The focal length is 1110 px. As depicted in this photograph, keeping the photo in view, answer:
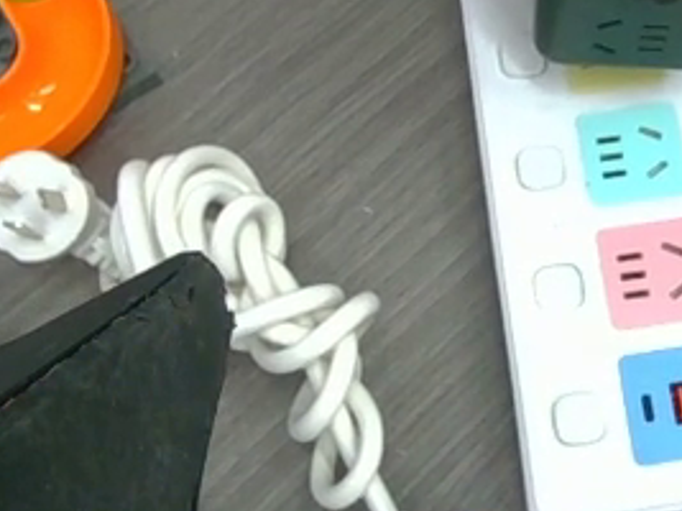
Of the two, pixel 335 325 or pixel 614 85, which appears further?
pixel 614 85

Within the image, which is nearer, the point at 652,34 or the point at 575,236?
the point at 652,34

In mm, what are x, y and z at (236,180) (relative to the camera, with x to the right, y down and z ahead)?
(-33, -25, 380)

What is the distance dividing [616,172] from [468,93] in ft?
0.25

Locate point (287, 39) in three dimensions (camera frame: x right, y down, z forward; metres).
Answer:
(-0.019, -0.082, 0.427)

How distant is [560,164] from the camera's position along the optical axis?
35.8 centimetres

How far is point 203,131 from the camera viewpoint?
42.1 centimetres

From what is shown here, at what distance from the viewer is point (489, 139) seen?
36.7 cm

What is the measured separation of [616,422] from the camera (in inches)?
12.92

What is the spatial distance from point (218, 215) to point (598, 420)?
0.14 m

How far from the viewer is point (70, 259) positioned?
41.3 centimetres

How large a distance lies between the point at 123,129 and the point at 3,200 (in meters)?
0.06

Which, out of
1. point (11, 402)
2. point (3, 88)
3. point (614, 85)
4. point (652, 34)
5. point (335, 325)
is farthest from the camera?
point (3, 88)

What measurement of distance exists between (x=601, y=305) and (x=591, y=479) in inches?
2.10

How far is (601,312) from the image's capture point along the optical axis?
1.115ft

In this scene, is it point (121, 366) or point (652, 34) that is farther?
point (652, 34)

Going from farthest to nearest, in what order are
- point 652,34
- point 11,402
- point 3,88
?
point 3,88
point 652,34
point 11,402

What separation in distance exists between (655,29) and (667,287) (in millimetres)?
82

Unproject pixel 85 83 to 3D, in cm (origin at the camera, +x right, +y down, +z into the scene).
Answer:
(-8.5, -6.0, 40.5)

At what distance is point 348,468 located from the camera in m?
0.35

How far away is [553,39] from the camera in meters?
0.33

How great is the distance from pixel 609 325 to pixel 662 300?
1.9 cm

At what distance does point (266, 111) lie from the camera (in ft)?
1.37
